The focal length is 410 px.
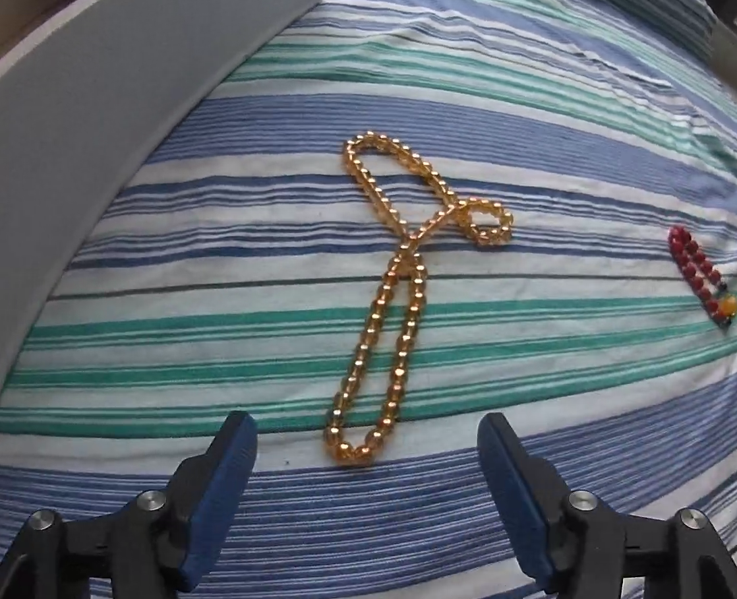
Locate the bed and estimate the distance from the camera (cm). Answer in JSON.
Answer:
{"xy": [500, 95], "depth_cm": 24.8}

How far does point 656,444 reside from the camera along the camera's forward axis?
164 millimetres

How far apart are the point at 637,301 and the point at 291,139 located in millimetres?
211

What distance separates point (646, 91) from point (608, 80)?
7.1 centimetres

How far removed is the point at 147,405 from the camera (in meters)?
0.134

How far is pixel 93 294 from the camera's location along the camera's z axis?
146mm

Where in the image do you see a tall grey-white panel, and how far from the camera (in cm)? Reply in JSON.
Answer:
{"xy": [58, 142], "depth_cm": 11.3}

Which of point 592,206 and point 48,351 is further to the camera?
point 592,206

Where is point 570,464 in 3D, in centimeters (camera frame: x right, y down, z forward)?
(8.9, 7.2, 15.2)

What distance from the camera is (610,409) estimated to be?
16.6 cm

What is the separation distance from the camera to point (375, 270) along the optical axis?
0.568 feet

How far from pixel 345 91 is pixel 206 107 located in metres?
0.082

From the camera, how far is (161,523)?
0.208ft

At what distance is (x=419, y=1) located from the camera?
296 mm

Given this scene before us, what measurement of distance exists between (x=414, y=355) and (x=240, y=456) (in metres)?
0.086

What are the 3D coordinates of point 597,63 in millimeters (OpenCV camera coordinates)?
(235, -244, 317)

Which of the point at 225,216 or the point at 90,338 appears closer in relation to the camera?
the point at 90,338

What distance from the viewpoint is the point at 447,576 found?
0.126 m

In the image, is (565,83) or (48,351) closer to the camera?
(48,351)

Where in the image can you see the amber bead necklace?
(388, 313)
